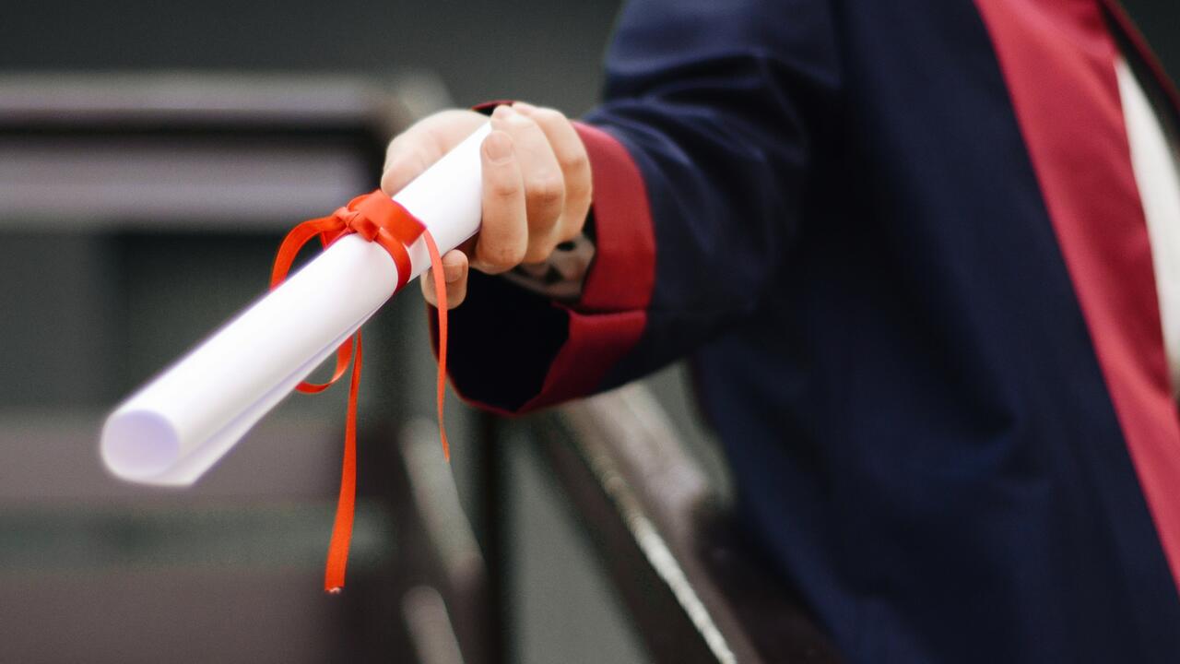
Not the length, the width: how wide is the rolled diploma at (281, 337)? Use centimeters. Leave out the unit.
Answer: 3.7
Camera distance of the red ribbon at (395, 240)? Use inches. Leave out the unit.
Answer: 31.0
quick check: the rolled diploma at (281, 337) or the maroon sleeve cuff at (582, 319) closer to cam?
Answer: rolled diploma
